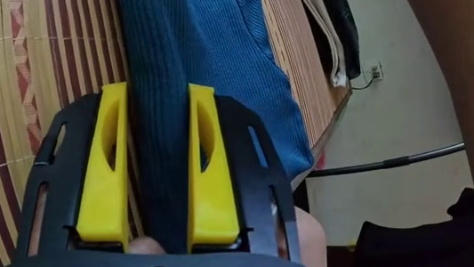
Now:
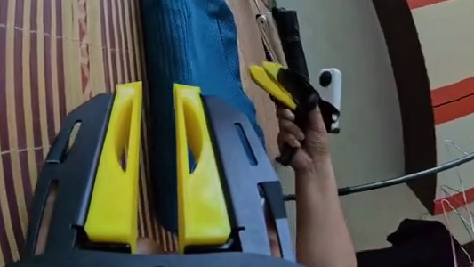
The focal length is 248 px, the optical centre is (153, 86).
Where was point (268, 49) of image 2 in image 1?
[307, 4]
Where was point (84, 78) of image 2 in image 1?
[22, 81]
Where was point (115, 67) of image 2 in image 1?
[72, 59]
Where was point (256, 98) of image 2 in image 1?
[297, 64]
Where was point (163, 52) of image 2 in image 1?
[132, 30]
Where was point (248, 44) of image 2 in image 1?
[282, 2]
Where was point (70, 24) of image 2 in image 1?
out of view
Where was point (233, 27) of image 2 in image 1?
out of view
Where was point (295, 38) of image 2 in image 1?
out of view
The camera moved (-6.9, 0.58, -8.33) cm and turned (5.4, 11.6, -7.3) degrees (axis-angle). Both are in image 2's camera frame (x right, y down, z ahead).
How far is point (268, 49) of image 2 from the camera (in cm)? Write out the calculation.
Same point in image 1: (307, 4)
Lens distortion: too large to triangulate
Depth by eye: about 110.3 cm
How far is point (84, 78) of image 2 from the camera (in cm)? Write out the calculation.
Same point in image 1: (22, 81)
Lens distortion: too large to triangulate
Depth by eye: about 23.8 cm
